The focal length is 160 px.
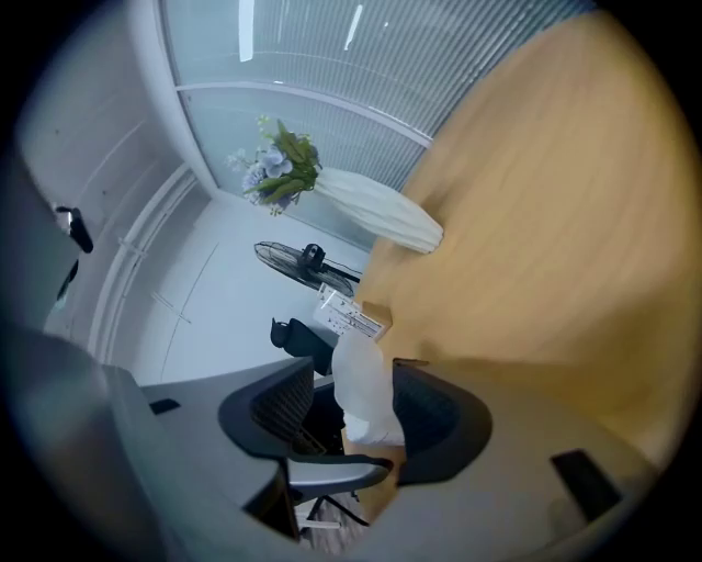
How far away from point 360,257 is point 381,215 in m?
1.421

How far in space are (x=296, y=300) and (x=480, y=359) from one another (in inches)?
62.48

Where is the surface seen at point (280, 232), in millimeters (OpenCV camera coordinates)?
(-754, -472, 1632)

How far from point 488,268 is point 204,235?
233.9 centimetres

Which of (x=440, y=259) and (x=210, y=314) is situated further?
(x=210, y=314)

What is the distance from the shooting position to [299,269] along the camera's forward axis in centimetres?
110.4

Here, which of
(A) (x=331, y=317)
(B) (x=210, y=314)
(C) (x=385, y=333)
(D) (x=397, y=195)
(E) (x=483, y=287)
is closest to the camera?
(E) (x=483, y=287)

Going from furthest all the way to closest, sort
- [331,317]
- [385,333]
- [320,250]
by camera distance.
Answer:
[320,250] → [331,317] → [385,333]

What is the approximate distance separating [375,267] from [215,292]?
171.6 centimetres

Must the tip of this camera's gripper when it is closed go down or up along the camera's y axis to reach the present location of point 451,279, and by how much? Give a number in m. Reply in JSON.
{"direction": "up", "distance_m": 0.050}

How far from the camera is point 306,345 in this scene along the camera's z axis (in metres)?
1.231

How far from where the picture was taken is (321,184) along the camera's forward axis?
0.215m

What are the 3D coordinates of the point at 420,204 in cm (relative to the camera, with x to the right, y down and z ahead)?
(18.0, -19.0, 39.6)

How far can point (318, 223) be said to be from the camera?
1.507m

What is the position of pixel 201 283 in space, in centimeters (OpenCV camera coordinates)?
(-159.6, 7.2, 139.8)

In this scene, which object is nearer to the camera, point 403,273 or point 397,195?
point 397,195

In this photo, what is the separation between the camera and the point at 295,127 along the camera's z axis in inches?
26.74

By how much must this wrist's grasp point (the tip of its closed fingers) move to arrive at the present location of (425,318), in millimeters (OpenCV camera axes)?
(103, 2, 97)

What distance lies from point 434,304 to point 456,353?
75 millimetres

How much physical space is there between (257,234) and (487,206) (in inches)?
74.81

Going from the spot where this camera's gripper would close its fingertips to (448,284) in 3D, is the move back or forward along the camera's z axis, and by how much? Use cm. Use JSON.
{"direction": "forward", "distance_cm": 8.1}

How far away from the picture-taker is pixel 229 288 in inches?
57.17

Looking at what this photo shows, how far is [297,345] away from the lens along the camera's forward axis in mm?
1282

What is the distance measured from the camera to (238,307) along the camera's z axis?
1429mm

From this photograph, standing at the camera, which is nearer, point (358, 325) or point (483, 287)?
point (483, 287)

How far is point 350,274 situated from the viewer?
4.086 feet

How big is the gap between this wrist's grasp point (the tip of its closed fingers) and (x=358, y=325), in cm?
20.6
